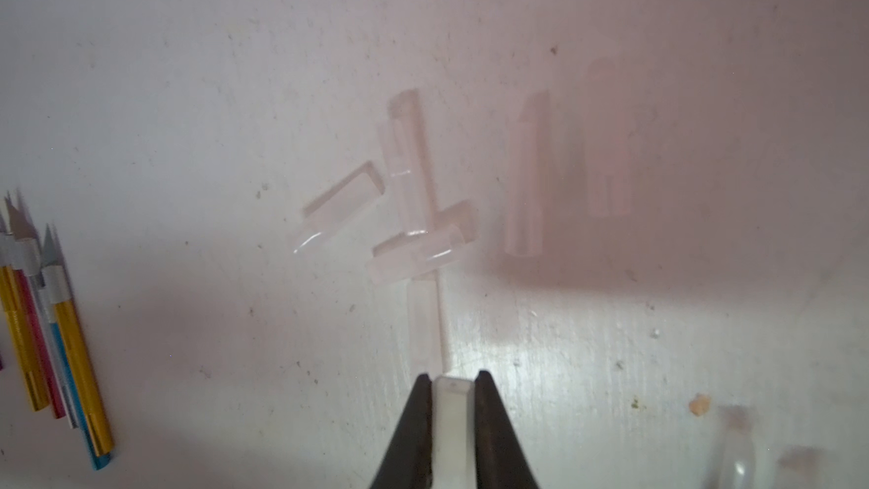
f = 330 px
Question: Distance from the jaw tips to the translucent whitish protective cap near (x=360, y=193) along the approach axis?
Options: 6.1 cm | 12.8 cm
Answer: 6.1 cm

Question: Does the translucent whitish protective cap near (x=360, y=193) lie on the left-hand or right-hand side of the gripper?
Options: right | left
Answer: left

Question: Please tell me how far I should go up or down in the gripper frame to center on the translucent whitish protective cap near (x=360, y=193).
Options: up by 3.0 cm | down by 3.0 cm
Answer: up by 3.0 cm

